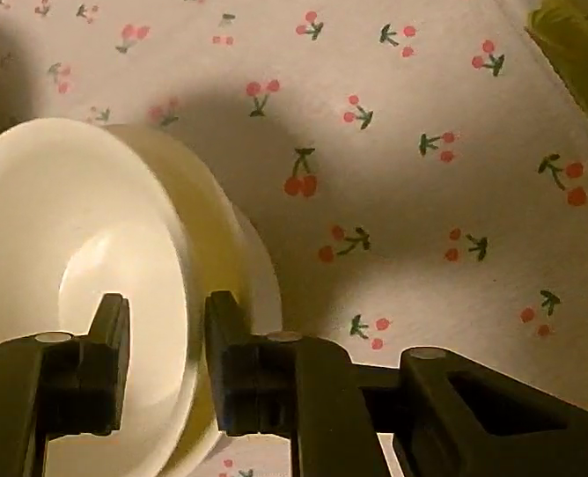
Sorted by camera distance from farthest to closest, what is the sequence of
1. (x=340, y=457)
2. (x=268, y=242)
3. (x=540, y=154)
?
1. (x=268, y=242)
2. (x=540, y=154)
3. (x=340, y=457)

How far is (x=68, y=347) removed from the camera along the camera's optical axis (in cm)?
9.7

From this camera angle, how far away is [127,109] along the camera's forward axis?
0.833ft

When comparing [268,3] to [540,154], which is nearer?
[540,154]

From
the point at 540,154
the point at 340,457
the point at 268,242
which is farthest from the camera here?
the point at 268,242

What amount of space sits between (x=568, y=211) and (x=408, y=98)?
0.063 metres

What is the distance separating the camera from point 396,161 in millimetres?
205

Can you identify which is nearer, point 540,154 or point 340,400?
point 340,400

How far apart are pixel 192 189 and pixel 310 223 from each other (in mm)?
79

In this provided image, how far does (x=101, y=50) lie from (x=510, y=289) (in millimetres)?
193

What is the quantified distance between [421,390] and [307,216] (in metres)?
0.134

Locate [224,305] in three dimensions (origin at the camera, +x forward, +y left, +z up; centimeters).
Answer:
(12.0, 1.3, -1.2)

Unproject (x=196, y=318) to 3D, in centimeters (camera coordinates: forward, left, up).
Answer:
(12.3, 1.8, -1.5)

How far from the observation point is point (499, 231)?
18.9 cm

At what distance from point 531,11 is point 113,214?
5.72 inches

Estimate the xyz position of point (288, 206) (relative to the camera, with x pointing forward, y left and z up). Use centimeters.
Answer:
(21.8, 0.2, 1.1)

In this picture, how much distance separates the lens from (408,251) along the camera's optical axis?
0.199 metres

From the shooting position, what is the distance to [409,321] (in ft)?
0.642

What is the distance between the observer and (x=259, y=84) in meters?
0.230

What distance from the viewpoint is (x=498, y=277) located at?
7.35 inches

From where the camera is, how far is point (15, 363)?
84 mm

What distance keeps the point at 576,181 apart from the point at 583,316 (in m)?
0.038
